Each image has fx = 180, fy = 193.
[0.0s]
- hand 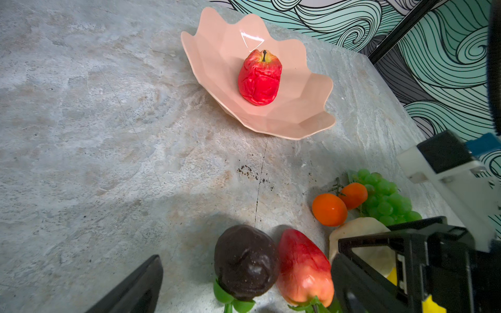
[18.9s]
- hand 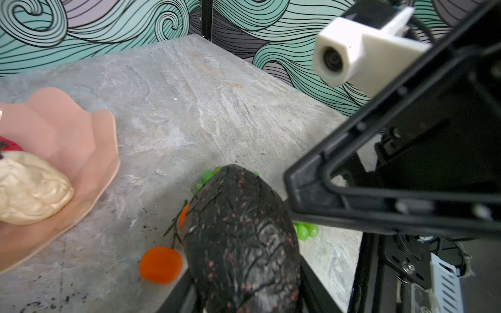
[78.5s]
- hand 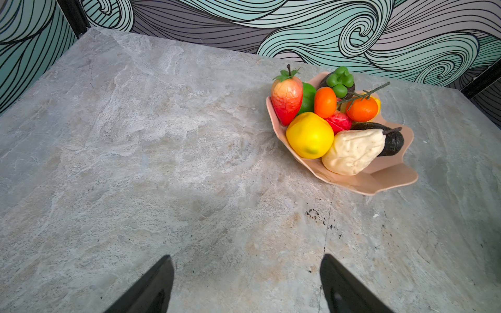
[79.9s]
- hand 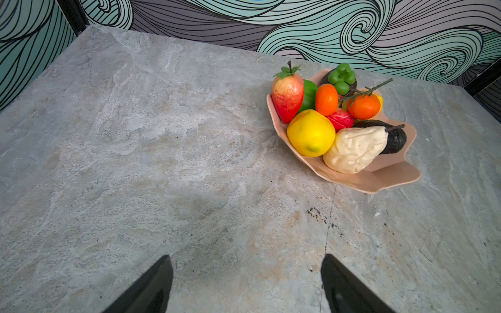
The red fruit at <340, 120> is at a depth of 28.7 cm.
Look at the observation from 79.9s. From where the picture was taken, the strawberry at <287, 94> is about 25.4 cm away.
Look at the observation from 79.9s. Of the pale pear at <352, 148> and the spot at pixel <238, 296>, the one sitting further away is the pale pear at <352, 148>.
